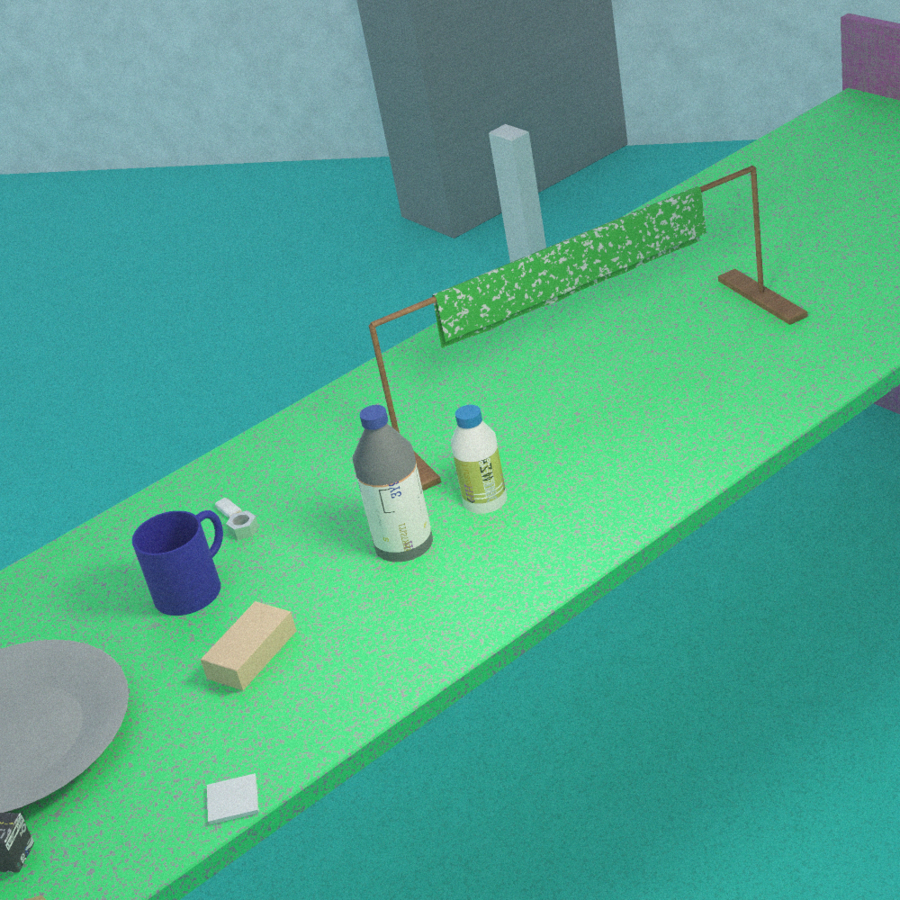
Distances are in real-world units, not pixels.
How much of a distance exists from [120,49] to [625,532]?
9.824 ft

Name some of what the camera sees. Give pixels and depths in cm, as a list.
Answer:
- box [248, 645]: 169.6 cm
- bottle [477, 462]: 182.4 cm

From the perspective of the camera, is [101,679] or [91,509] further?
[91,509]

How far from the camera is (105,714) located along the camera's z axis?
5.481 feet

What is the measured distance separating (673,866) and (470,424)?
30.34 inches

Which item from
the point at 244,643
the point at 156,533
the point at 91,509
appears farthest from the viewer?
the point at 91,509

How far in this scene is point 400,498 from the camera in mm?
1768

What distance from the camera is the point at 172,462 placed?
3237mm

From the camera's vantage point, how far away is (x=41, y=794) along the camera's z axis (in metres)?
1.58

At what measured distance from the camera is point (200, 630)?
1.78 m

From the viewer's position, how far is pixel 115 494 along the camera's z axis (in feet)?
10.42

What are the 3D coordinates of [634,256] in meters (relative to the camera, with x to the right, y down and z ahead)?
(0.235, -0.246, 2.003)

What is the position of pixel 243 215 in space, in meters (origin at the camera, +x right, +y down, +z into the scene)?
(-0.544, -0.618, 4.146)

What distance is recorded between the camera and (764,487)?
2838 mm

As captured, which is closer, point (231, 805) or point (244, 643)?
point (231, 805)

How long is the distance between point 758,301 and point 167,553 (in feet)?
2.90

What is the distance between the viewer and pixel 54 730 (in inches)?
66.05

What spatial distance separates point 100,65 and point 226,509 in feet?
9.03
